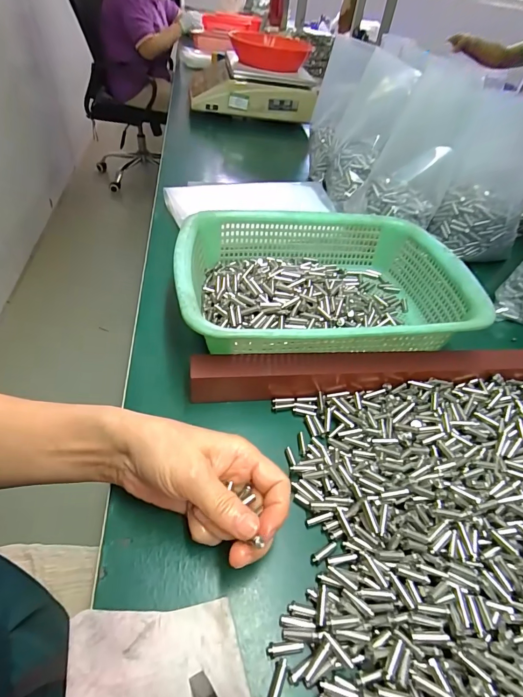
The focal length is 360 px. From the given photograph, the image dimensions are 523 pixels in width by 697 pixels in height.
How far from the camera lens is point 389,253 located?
475 millimetres

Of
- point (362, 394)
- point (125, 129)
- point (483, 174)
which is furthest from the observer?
point (125, 129)

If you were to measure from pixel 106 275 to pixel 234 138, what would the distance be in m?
1.295

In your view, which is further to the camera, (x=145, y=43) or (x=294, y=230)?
(x=145, y=43)

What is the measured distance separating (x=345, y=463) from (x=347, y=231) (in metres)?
0.303

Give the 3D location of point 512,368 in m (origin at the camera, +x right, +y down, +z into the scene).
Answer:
(0.249, 0.020, 0.354)

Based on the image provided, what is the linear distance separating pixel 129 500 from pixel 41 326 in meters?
2.003

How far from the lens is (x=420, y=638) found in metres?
0.209

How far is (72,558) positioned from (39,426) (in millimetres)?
223

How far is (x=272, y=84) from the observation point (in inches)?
35.86

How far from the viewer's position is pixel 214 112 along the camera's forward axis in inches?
37.03

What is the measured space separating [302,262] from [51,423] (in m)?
0.346

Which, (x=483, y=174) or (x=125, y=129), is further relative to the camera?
(x=125, y=129)

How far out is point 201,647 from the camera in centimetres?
20.3

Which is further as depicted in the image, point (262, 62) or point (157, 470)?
point (262, 62)

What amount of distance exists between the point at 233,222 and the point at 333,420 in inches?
10.45

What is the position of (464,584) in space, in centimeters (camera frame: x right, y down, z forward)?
(13.4, 15.7, 23.7)

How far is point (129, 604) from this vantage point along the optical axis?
214 mm

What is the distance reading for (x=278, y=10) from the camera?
4.775 ft

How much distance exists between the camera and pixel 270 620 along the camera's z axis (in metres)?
0.220

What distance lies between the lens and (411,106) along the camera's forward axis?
470 mm

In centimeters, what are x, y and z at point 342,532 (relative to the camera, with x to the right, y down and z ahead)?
(5.8, 13.2, 25.6)

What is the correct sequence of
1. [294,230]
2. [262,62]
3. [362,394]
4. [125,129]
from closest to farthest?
1. [362,394]
2. [294,230]
3. [262,62]
4. [125,129]
